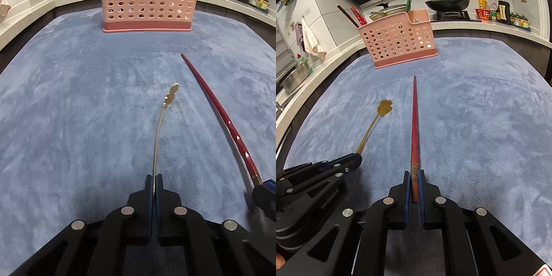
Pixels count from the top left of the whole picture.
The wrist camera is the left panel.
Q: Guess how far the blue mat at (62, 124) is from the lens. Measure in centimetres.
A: It's 15.6 cm away.
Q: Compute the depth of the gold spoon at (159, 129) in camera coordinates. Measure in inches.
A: I'd say 5.9 in.
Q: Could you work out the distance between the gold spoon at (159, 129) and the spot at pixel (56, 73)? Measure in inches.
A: Roughly 6.8 in.
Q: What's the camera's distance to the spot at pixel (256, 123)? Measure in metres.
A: 0.153 m.
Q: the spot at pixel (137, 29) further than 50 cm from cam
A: no
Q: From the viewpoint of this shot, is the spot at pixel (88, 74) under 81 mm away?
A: no
